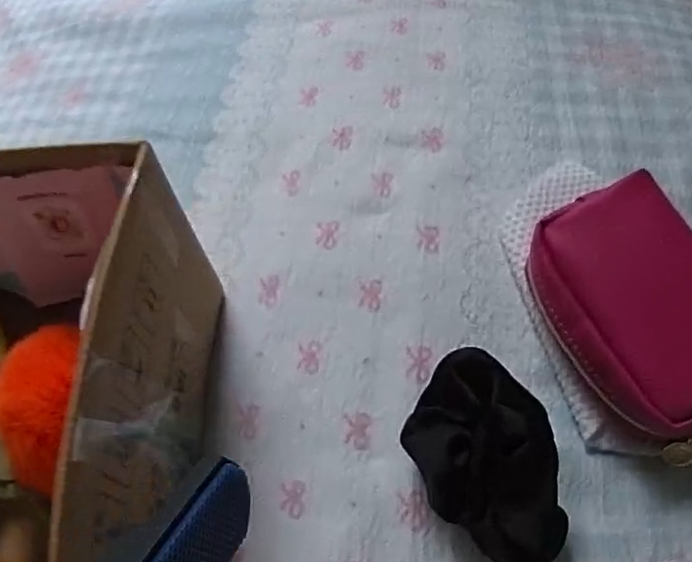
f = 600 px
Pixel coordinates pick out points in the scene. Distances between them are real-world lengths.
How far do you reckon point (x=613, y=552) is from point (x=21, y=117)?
43.7 cm
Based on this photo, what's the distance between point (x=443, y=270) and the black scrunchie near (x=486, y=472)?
10.6 cm
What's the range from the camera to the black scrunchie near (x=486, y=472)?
18.6 cm
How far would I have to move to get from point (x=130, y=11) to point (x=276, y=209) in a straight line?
24.2 cm
